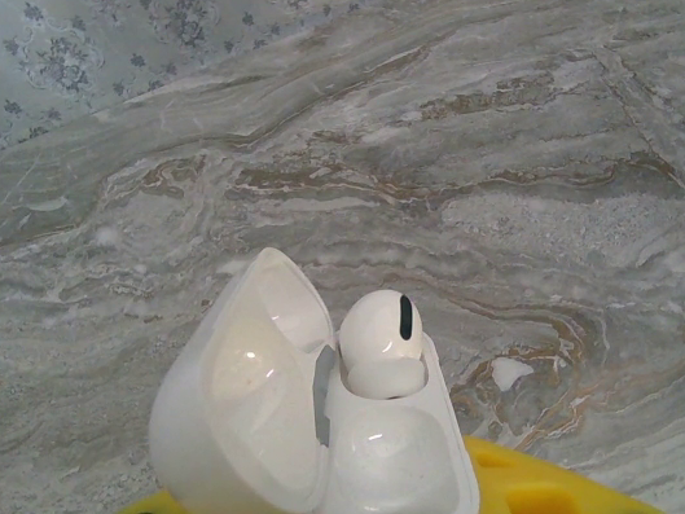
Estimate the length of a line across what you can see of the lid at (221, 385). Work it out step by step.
Physical size ≈ 2.2 cm
Edges: (165, 381), (325, 394)
Size in pixels = √((325 − 165)² + (394 − 381)²) = 161 px
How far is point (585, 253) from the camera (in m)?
0.314
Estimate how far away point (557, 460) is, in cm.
24.2
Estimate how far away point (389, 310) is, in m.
0.086
